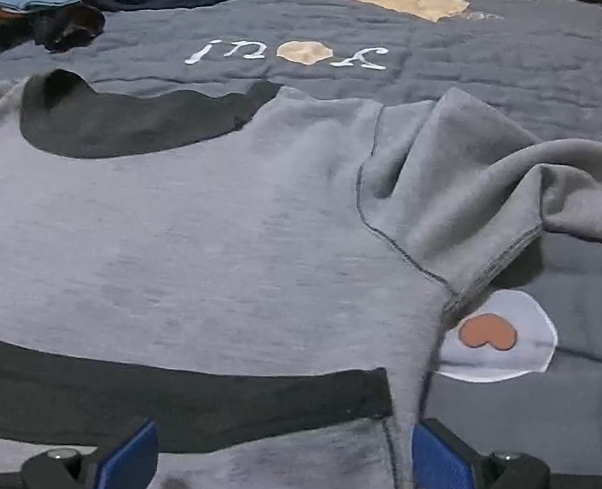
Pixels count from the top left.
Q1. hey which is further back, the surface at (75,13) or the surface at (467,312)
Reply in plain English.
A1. When the surface at (75,13) and the surface at (467,312) are compared by camera distance, the farther is the surface at (75,13).

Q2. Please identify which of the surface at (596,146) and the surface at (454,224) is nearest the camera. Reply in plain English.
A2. When the surface at (596,146) and the surface at (454,224) are compared by distance to the camera, the closer is the surface at (454,224).

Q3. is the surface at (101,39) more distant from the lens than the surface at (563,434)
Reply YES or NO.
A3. YES

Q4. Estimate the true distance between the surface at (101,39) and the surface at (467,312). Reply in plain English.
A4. The distance from the surface at (101,39) to the surface at (467,312) is 54.4 cm.

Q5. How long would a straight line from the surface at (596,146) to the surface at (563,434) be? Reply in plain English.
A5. Straight-line distance, the surface at (596,146) to the surface at (563,434): 22.2 cm.

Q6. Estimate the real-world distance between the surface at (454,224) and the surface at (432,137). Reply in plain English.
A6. The direct distance between the surface at (454,224) and the surface at (432,137) works out to 7.3 cm.

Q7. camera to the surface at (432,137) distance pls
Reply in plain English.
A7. The camera sees the surface at (432,137) at a depth of 31.2 cm.

